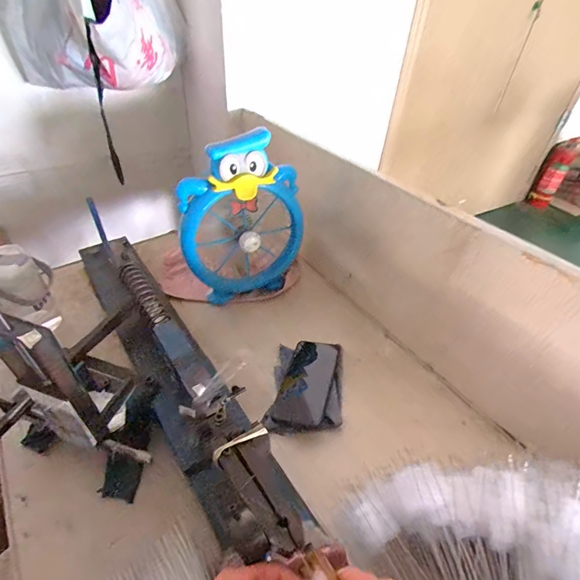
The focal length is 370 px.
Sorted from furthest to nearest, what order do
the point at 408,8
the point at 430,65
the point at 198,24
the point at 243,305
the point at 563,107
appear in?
the point at 563,107, the point at 430,65, the point at 408,8, the point at 198,24, the point at 243,305

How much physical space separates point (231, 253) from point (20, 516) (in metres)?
0.482

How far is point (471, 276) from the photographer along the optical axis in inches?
20.41

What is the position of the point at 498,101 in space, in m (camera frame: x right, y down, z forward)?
(1.055, -0.951, 1.851)

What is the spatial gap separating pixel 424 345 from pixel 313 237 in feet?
0.978

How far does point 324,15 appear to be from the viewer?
101.2cm

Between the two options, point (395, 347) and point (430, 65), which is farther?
point (430, 65)

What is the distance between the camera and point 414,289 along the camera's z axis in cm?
62.2

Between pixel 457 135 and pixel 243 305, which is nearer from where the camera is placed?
pixel 243 305

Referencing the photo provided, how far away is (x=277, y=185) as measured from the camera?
64.2 centimetres

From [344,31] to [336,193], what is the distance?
2.333 feet

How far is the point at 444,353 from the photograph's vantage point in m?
0.615

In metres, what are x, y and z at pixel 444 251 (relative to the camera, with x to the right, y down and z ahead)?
(0.228, -0.057, 0.538)

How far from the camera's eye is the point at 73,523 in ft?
1.468

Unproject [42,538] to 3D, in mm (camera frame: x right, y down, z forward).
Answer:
(-293, 294, 434)

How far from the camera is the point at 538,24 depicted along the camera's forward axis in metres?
1.632

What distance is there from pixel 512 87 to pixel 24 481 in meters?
2.341

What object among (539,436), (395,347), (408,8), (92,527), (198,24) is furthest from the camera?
(408,8)

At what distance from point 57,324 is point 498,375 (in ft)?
2.575

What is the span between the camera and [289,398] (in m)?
0.571

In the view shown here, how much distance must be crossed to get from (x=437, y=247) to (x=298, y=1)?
770 mm

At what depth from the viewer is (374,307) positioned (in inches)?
27.47

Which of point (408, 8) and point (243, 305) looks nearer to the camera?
point (243, 305)
